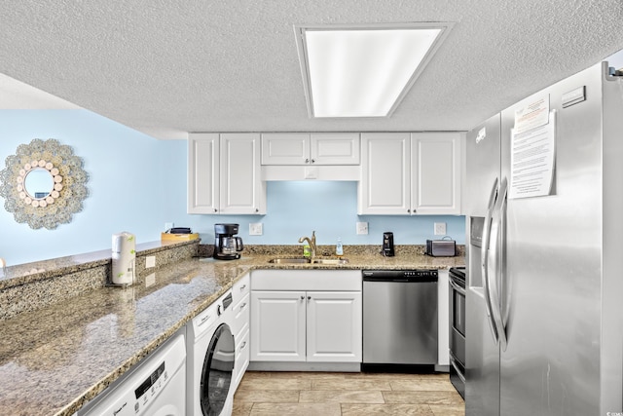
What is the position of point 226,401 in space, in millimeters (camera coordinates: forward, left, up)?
(2059, 496, -1129)

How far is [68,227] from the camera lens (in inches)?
151

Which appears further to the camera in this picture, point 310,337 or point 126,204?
point 126,204

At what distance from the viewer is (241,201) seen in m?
3.32

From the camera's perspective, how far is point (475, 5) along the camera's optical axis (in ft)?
4.20

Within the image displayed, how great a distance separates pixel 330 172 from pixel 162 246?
1.59m

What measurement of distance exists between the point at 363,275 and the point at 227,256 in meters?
1.24

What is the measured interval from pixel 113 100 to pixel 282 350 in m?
2.26

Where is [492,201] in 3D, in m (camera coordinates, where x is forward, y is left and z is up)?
(1.46, -0.75, 0.03)

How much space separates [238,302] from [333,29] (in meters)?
1.83

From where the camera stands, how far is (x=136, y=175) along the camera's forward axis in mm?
3773

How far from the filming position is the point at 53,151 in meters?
3.84

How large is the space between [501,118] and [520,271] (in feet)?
2.04

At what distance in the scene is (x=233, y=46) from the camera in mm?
1601

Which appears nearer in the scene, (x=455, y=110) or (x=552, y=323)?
(x=552, y=323)

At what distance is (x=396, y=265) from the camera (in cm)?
290

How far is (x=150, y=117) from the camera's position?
109 inches

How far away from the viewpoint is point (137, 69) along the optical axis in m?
1.85

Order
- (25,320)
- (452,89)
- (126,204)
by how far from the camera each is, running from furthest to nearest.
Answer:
(126,204) > (452,89) > (25,320)

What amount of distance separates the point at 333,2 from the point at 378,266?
2.09 m

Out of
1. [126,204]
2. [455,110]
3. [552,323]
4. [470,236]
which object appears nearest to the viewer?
[552,323]

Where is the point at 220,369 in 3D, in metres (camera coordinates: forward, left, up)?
(1.93, 0.50, -0.88)

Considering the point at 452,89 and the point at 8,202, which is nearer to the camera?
the point at 452,89
